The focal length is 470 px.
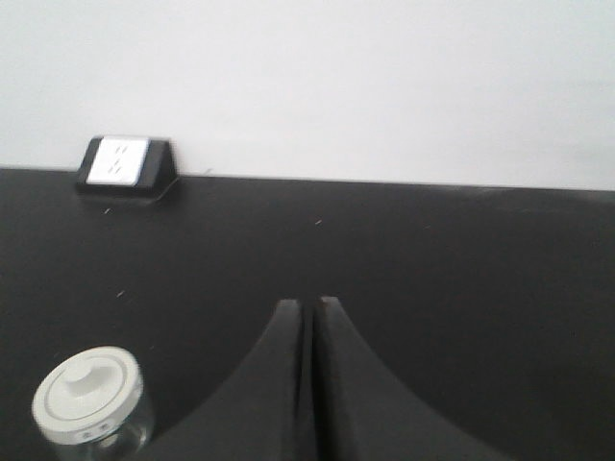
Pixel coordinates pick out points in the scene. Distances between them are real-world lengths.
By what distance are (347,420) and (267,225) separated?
0.633m

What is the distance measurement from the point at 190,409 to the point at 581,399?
365mm

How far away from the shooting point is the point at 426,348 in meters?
0.496

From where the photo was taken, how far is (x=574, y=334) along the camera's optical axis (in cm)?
50.5

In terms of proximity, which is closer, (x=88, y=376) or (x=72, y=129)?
(x=88, y=376)

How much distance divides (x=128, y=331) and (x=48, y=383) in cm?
15.2

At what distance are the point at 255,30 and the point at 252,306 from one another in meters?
0.400

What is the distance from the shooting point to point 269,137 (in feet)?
2.571

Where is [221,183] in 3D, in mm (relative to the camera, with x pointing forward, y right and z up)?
(814, -147, 58)

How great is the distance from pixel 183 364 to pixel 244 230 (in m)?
0.239

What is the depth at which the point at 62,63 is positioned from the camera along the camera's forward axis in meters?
0.777

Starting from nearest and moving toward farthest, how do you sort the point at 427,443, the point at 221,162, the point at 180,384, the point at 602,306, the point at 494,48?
the point at 427,443 < the point at 180,384 < the point at 602,306 < the point at 494,48 < the point at 221,162

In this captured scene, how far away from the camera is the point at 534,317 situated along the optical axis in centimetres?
52.7

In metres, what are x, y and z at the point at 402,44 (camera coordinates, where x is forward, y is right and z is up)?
(0.666, 0.134, 0.244)

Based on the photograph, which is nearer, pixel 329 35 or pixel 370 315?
pixel 370 315

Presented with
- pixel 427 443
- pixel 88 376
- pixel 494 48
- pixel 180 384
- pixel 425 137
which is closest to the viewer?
pixel 427 443

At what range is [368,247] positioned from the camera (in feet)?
2.109

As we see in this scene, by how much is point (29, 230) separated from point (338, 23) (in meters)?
0.558

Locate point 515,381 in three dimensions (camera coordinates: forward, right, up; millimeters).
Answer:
(458, 201, -158)

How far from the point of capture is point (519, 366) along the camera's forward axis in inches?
18.64

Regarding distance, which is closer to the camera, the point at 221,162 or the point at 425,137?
the point at 425,137

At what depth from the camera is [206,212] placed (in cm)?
73.9

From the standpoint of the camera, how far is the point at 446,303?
0.549 meters
